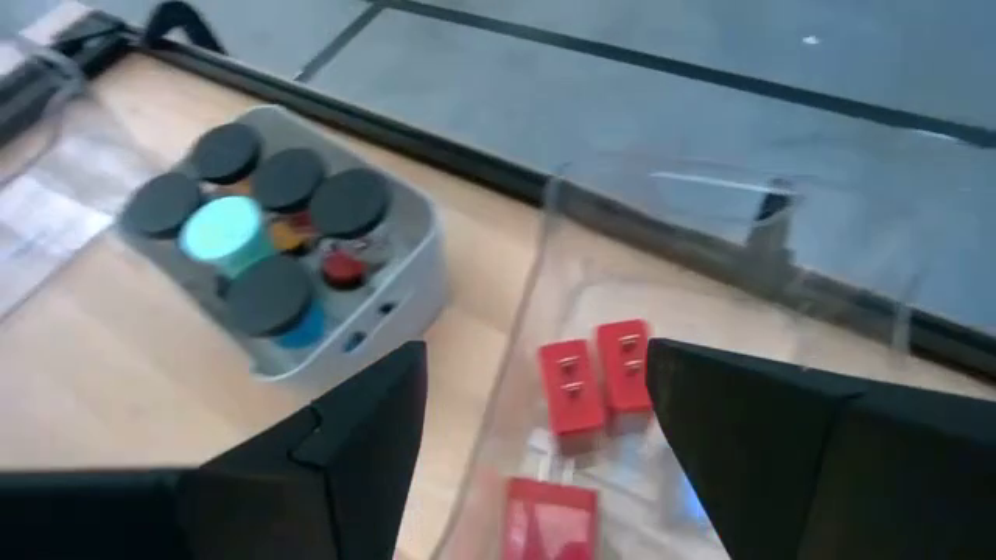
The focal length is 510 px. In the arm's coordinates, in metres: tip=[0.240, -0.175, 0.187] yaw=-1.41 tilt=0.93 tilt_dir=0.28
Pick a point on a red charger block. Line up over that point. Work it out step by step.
Red charger block: pixel (551, 511)
Where the gripper would land: (571, 498)
Offset right in the picture ≈ -0.011 m
Offset up in the picture ≈ -0.005 m
Picture right, in the arm's axes = (cos(yaw), sin(yaw)) = (cos(-1.41), sin(-1.41)) = (0.160, -0.987)
Picture up, in the arm's axes = (-sin(yaw), cos(yaw)) = (0.987, 0.160)
Move = offset right · picture right + offset up · picture up = -0.011 · (0.160, -0.987) + (-0.005) · (0.987, 0.160) = (-0.007, 0.010) m
New position = tip + move = (0.240, -0.175) + (-0.007, 0.010) = (0.233, -0.165) m
Distance to move = √((-0.007)² + 0.010²) = 0.012 m
Lined up before moving (within 0.02 m)? 0.012 < 0.02, so yes
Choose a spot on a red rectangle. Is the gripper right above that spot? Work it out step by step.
Red rectangle: pixel (620, 336)
Where the gripper would land: (571, 498)
Offset right in the picture ≈ 0.031 m
Offset up in the picture ≈ 0.073 m
Picture right, in the arm's axes = (cos(yaw), sin(yaw)) = (cos(-1.41), sin(-1.41)) = (0.160, -0.987)
Picture up, in the arm's axes = (-sin(yaw), cos(yaw)) = (0.987, 0.160)
Move = offset right · picture right + offset up · picture up = 0.031 · (0.160, -0.987) + 0.073 · (0.987, 0.160) = (0.077, -0.019) m
New position = tip + move = (0.240, -0.175) + (0.077, -0.019) = (0.317, -0.194) m
Distance to move = √(0.077² + (-0.019)²) = 0.079 m
Lined up (within 0.02 m)? 0.079 ≥ 0.02, so no
